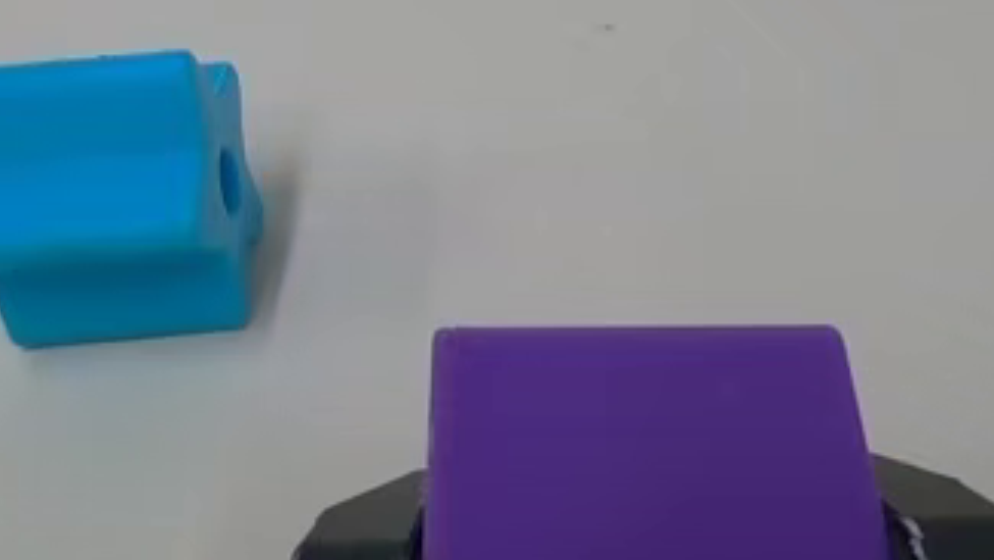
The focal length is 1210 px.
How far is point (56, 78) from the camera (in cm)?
12.7
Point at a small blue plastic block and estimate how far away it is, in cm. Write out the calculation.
Pixel: (102, 203)
Endpoints: (84, 58), (106, 339)
Apparent span = √((106 - 84)² + (339 - 58)²) = 282 px
Actual span ≈ 3.0 cm
Depth = focal length · actual span / apparent span = 1210 · 3.0 / 282 = 12.9 cm
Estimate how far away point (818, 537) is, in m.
0.073
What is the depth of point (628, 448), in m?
0.077
